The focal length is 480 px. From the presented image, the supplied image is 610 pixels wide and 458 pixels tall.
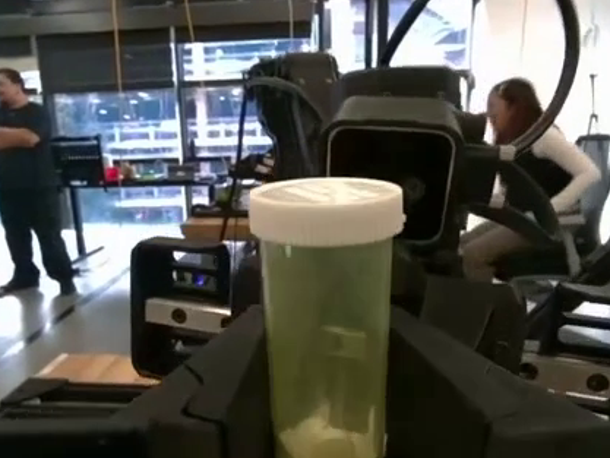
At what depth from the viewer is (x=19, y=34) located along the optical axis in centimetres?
399.4

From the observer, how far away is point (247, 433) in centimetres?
7.3

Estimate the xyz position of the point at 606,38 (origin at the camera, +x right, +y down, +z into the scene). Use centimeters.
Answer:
(223.6, -141.2, 367.9)

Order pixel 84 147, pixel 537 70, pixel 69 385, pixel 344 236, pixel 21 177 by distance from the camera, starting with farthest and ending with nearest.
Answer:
pixel 84 147 > pixel 537 70 > pixel 21 177 > pixel 69 385 > pixel 344 236

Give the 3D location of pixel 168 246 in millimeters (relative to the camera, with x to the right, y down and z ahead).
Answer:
(-53, 7, 182)

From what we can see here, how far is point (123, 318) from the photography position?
9.871 ft

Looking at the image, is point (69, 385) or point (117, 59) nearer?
point (69, 385)

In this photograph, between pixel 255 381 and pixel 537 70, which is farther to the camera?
pixel 537 70

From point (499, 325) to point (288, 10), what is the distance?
4.397m

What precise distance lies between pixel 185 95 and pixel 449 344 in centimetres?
442.4

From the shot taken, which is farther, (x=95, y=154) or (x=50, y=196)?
(x=95, y=154)

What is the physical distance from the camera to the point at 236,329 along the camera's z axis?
89mm

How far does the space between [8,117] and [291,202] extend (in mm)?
3753

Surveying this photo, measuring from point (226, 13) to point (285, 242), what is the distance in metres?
4.442

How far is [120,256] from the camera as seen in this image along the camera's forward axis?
4.312 m

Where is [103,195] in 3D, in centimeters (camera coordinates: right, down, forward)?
(-187.5, -31.0, 429.8)

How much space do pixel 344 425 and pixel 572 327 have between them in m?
0.115

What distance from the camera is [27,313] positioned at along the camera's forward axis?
121.62 inches

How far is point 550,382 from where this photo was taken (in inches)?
6.20

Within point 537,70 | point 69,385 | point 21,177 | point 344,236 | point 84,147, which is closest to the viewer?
point 344,236

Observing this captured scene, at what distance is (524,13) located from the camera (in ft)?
12.014

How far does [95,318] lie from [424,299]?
3.232 m

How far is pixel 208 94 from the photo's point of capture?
420.9 cm
